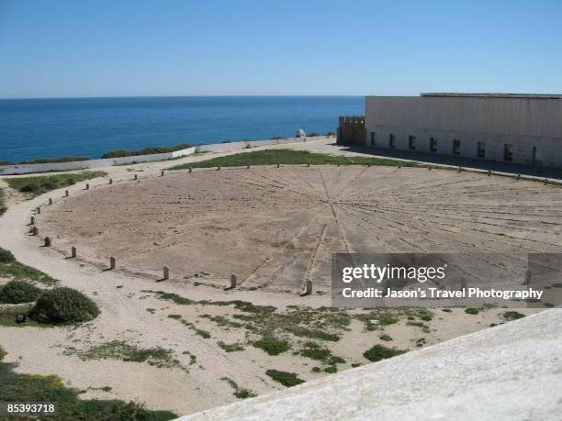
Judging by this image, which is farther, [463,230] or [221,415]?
[463,230]

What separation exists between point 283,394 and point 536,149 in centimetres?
4157

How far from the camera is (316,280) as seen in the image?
23.4m

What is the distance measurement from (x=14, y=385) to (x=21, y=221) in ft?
71.9

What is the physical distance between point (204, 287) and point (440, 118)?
1532 inches

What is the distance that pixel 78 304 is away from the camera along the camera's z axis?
19469 mm

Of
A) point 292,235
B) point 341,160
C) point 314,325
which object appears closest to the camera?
point 314,325

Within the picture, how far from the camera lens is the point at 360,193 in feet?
131

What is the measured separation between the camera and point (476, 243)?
27734mm

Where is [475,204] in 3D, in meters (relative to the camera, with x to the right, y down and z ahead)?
(12.21, -0.35, 35.69)

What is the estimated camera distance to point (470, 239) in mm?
28391

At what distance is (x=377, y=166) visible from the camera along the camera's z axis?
5016cm

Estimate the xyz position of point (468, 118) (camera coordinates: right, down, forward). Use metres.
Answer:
(17.30, -8.46, 52.31)

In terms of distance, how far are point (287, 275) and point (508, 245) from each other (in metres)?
11.2

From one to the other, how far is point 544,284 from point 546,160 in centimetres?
2861

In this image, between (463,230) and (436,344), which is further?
(463,230)

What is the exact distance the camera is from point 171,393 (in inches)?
567

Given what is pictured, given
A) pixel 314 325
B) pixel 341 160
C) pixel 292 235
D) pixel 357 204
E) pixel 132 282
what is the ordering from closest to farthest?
pixel 314 325 → pixel 132 282 → pixel 292 235 → pixel 357 204 → pixel 341 160

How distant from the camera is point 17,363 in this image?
52.1ft

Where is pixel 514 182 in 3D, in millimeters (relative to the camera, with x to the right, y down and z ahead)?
(17311, -2109, 42062)

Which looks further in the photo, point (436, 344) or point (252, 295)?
point (252, 295)

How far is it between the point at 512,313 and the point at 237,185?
1050 inches

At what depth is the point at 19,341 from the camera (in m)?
17.4
